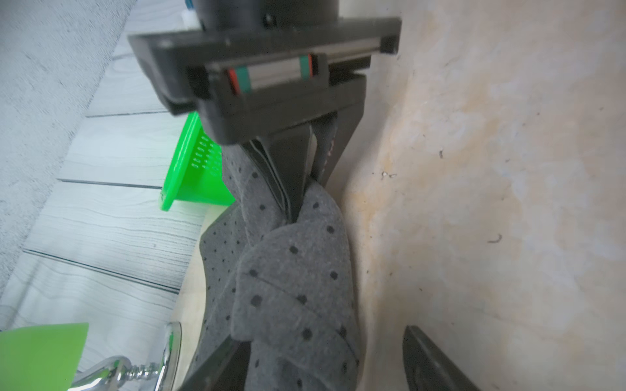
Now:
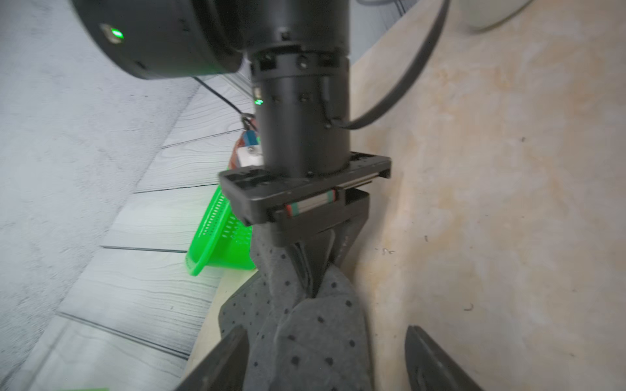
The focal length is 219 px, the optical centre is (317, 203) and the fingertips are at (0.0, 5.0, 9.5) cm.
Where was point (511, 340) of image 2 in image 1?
[555, 278]
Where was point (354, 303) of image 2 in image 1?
[338, 229]
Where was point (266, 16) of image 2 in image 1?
out of view
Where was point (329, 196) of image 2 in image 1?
[303, 66]
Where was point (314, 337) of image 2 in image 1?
[283, 271]
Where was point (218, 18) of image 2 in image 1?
out of view
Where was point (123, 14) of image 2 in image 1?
out of view
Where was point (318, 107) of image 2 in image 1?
out of view
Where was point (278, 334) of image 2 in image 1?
[240, 267]
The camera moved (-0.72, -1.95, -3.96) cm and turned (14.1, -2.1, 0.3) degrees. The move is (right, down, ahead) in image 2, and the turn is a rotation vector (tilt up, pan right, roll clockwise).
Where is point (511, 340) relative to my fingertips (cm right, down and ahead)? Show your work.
In image 1: (555, 278)
Lens distortion: small
Without the rotation = (555, 278) rotated by (-14.1, 2.1, -0.3) degrees = (607, 349)
Parallax in x = 607 - 511 = 96 px
Pixels from centre = 607 - 317 = 290 px
Depth = (focal length * move right - pixels from centre * move ahead) / parallax = (219 * (-0.72) - 290 * (-3.96)) / 96 = (-157.68 - (-1148.4)) / 96 = 990.72 / 96 = 10.3 cm
Right of the camera: about 9.2 cm
Down from the camera: about 6.0 cm
From the fingertips = (right, down, depth) - fingertips = (9.2, 6.0, 10.3) - (0.0, 5.0, 9.5) = (9.2, 1.0, 0.8) cm
Would the fingertips close on that exact spot? no
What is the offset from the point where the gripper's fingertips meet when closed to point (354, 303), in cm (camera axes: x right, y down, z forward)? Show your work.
In image 1: (338, 229)
Lens distortion: small, but non-square pixels can throw off triangulation
Depth by eye: about 14.9 cm
Right of the camera: about 2.5 cm
Down from the camera: about 6.4 cm
From the fingertips = (right, down, depth) - fingertips = (2.5, 6.4, 14.9) - (0.0, 5.0, 9.5) = (2.5, 1.4, 5.4) cm
Would the fingertips close on that exact spot? no
